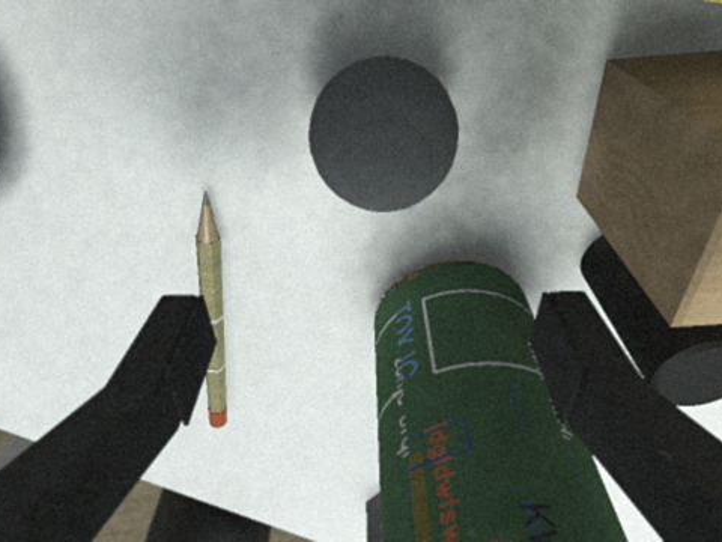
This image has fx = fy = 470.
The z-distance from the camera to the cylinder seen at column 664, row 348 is 140 mm.
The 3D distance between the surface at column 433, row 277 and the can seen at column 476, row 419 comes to 63 mm.
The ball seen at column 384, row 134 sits 116 mm from the camera.
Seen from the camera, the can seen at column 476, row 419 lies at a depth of 129 mm.
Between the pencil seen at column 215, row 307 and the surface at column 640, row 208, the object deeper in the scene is the pencil seen at column 215, row 307.
